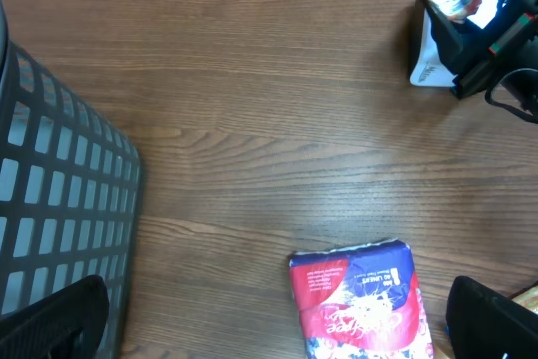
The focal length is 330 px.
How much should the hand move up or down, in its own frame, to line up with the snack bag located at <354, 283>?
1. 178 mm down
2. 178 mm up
1
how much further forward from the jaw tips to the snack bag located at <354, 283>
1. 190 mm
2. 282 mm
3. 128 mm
1
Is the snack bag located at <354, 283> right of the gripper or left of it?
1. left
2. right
2
